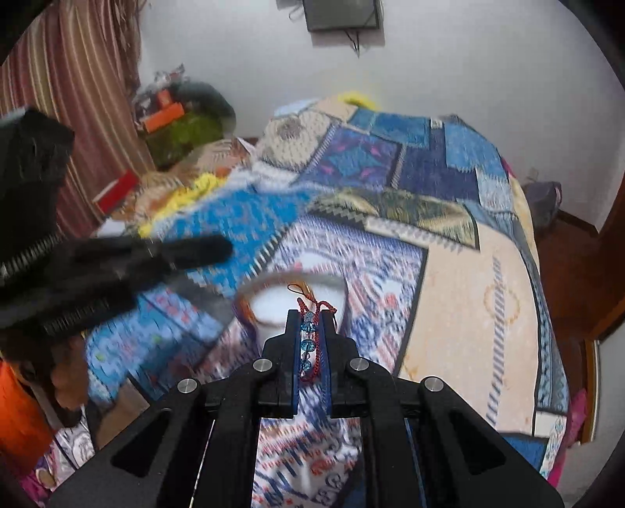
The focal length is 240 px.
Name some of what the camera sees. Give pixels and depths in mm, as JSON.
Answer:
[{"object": "quilt", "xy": [461, 296], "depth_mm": 218}]

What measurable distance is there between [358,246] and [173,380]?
0.250 metres

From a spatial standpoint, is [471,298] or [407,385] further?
[471,298]

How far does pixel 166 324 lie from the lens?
225 mm

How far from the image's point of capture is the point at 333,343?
0.297ft

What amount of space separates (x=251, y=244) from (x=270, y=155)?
1.104ft

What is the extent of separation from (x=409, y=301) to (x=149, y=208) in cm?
92.3

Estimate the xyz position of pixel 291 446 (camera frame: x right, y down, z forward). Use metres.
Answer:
(-0.009, 0.137, 0.137)

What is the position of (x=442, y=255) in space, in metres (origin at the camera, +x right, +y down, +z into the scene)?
(0.166, -0.003, 0.258)

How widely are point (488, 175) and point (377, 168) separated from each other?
0.991 feet

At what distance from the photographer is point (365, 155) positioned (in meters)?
0.528

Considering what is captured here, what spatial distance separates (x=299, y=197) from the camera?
1.330ft

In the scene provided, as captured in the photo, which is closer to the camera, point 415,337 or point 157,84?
point 415,337

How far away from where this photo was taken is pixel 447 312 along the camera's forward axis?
208 millimetres

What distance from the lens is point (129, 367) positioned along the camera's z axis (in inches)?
7.75

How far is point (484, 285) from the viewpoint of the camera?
222mm

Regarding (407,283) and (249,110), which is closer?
(407,283)

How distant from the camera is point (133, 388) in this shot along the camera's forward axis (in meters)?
0.178
